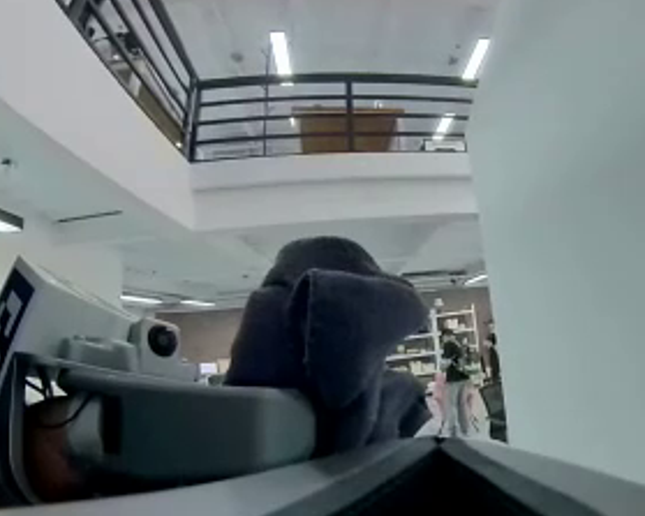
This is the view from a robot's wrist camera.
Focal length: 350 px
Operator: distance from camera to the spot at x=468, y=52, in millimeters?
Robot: 4747 millimeters
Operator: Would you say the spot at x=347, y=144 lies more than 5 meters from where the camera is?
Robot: no
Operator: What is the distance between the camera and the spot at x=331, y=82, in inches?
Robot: 116.6 inches
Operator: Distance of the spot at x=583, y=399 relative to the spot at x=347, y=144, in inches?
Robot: 108.0 inches
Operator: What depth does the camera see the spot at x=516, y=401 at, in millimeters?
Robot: 582 millimeters
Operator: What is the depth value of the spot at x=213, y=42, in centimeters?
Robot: 484.9 centimeters
